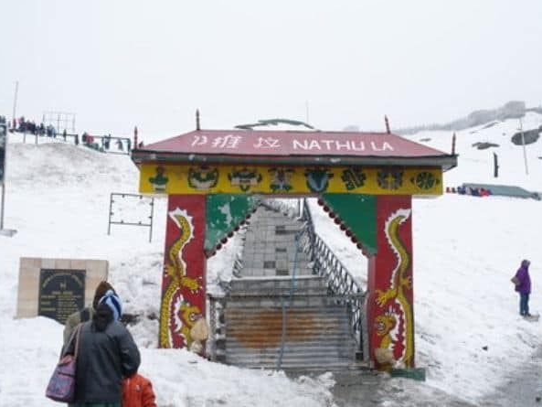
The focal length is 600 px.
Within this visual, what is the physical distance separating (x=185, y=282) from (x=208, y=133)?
328cm

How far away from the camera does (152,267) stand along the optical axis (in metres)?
15.6

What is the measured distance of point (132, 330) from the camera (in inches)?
473

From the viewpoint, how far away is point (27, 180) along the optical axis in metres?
32.5

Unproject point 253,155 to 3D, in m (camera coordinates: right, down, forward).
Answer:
(-0.32, -0.88, 10.93)

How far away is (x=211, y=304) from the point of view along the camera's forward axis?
11600 millimetres

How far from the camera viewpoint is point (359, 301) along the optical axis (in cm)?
1213

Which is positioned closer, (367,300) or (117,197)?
(367,300)

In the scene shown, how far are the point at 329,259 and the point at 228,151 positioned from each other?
752 centimetres

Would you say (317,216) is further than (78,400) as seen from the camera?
Yes

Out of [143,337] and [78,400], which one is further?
[143,337]

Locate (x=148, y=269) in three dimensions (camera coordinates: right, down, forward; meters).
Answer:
(-3.15, 1.69, 15.40)

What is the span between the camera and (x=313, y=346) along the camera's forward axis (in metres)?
11.6

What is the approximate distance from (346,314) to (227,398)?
15.1 ft

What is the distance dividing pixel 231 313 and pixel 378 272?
3378 millimetres

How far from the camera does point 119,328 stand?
514cm

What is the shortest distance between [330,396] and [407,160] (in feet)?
14.8

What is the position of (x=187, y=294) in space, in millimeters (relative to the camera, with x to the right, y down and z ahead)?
(-1550, 1703, 11151)

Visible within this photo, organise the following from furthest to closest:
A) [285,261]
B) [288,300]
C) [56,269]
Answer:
[285,261] > [288,300] > [56,269]

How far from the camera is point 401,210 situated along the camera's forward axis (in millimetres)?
11502

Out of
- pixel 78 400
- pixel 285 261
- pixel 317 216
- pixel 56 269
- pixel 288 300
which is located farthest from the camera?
pixel 317 216

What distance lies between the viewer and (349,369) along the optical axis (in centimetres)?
1089

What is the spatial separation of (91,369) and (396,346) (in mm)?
7504
